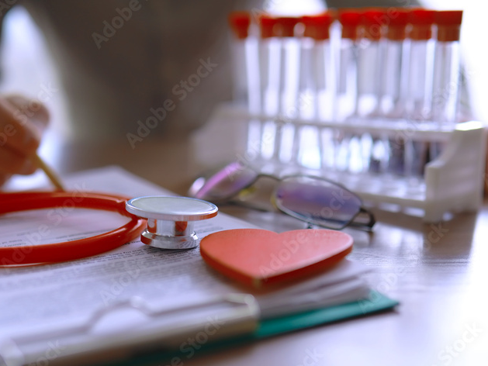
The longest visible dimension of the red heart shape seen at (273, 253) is 7.1 centimetres.
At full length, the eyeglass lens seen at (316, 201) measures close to 5.3 centimetres.
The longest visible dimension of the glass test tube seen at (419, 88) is 11.2 centimetres.
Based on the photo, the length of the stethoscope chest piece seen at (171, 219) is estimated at 4.6 centimetres.
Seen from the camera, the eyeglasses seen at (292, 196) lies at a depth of 55.8 centimetres.
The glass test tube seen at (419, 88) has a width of 1.5 centimetres.
